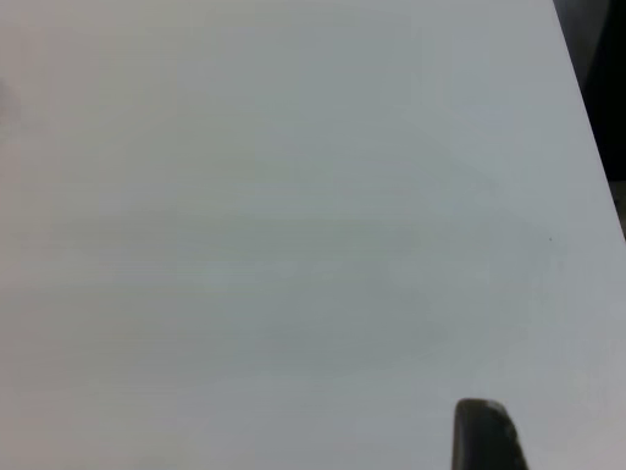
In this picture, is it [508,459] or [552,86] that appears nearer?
[508,459]

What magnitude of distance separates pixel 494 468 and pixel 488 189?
45.9 centimetres

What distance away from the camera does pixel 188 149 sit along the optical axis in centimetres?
54.0

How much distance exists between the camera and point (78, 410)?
43.7 cm

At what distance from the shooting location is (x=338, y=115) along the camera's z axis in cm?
56.7

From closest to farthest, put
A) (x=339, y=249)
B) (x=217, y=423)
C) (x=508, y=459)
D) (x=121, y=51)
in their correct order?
(x=508, y=459), (x=217, y=423), (x=339, y=249), (x=121, y=51)

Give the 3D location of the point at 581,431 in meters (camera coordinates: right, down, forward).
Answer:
(0.163, 0.120, 0.451)

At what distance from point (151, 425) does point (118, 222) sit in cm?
14.3

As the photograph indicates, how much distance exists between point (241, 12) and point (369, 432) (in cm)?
35.9

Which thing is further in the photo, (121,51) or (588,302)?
(121,51)

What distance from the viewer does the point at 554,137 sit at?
1.870ft

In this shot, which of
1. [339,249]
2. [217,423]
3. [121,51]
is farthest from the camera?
[121,51]

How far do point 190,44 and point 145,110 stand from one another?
2.93 inches

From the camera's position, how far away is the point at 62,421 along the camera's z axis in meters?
0.433

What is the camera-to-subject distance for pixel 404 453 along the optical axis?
0.436 m

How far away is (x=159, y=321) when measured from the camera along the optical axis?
0.469 meters

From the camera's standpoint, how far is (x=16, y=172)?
519 mm

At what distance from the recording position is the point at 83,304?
47.1 centimetres

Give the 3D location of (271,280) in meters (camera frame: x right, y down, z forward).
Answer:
(-0.027, 0.030, 0.489)

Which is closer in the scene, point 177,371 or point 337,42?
point 177,371

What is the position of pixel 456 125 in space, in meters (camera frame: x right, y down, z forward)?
(0.110, -0.084, 0.570)

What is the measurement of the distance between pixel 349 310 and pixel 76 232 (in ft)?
0.618
